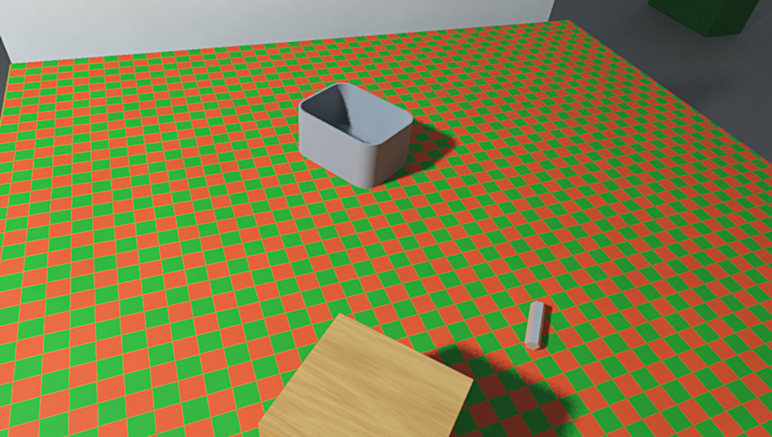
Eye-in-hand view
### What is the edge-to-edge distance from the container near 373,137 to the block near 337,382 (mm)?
171 millimeters

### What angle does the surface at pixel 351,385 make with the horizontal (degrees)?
0°

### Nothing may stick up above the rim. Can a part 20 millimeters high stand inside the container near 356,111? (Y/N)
Y

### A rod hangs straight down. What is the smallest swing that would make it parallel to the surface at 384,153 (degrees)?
0°

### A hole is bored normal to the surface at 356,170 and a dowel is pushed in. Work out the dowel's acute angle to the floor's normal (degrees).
90°

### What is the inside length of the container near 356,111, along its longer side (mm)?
78 millimeters

